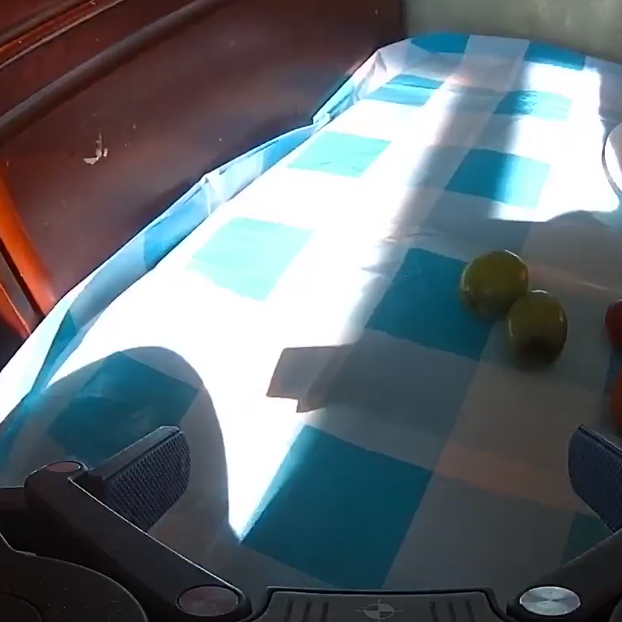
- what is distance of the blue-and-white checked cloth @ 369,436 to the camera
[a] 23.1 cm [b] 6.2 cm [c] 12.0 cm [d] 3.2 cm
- a
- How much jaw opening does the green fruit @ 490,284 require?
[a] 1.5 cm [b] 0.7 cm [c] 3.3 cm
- c
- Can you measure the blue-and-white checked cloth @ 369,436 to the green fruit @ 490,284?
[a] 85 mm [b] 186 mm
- a
